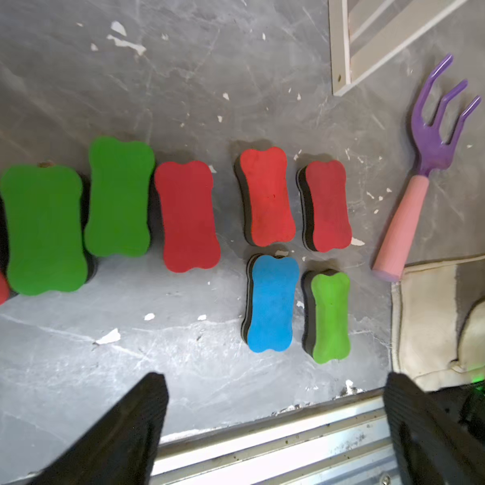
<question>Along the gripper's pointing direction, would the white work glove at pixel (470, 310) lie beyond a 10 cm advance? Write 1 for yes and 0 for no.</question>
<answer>1</answer>
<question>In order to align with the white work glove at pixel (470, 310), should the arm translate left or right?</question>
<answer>right</answer>
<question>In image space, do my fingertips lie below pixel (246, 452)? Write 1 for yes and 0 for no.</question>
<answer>0</answer>
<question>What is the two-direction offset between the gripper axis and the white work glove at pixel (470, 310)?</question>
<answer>right: 22.9 cm, down: 12.5 cm</answer>
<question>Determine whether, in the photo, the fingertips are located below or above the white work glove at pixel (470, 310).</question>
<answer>below</answer>
